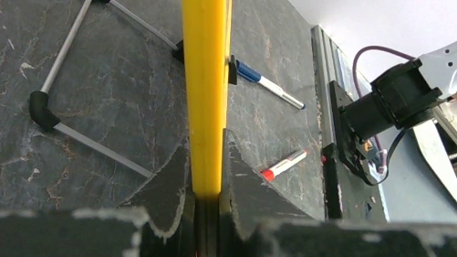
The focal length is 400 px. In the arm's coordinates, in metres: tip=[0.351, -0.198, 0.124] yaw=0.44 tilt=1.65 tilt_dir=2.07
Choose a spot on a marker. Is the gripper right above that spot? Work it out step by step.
Marker: at (249, 74)
Spot straight below the gripper: (65, 240)
Offset right in the picture ≈ 0.168 m
Offset up in the picture ≈ 0.254 m
Picture right, in the arm's axes = (cos(yaw), sin(yaw)) = (cos(0.44), sin(0.44)) = (0.905, 0.426)
Picture up, in the arm's axes = (-sin(yaw), cos(yaw)) = (-0.426, 0.905)
Move = offset right × picture right + offset up × picture up = 0.168 × (0.905, 0.426) + 0.254 × (-0.426, 0.905) = (0.044, 0.301) m
New position = tip + move = (0.351, -0.198) + (0.044, 0.301) = (0.395, 0.103) m
Length of the move = √(0.044² + 0.301²) = 0.304 m
Lined up (within 0.02 m)? 0.304 ≥ 0.02, so no
